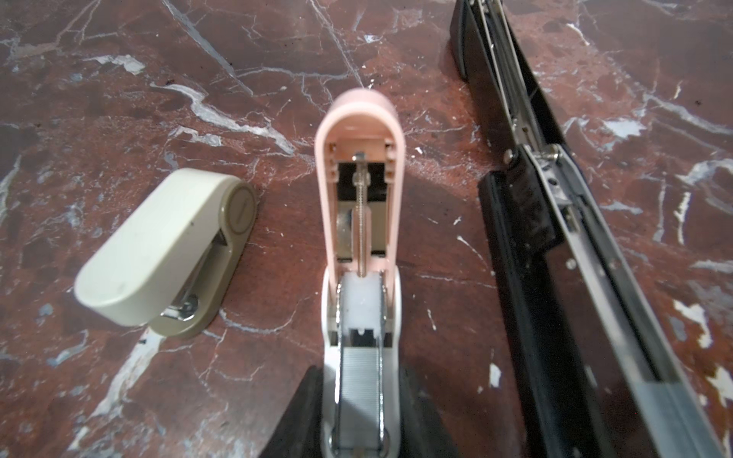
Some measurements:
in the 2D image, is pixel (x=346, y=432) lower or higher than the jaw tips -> lower
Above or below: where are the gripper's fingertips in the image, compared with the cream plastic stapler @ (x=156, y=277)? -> below
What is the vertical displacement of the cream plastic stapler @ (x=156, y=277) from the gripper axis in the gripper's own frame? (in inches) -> up 1.5
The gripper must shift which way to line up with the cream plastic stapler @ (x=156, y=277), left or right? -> left
